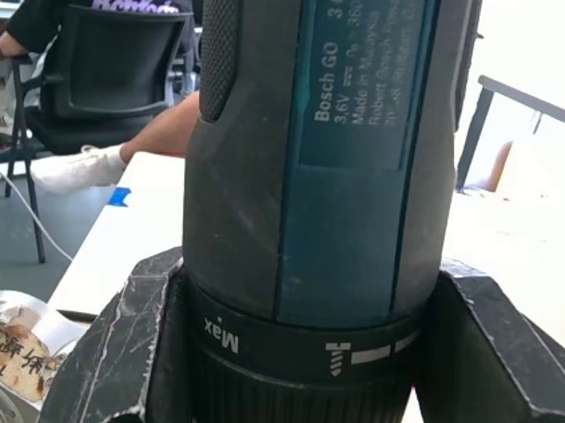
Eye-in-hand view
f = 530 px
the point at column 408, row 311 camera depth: 7.3 centimeters
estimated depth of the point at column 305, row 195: 6.3 centimeters
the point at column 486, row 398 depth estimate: 6.5 centimeters
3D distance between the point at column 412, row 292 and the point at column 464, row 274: 1.2 centimeters
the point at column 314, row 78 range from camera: 6.0 centimeters
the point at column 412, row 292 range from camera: 7.2 centimeters
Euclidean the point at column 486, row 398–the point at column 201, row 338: 3.9 centimeters
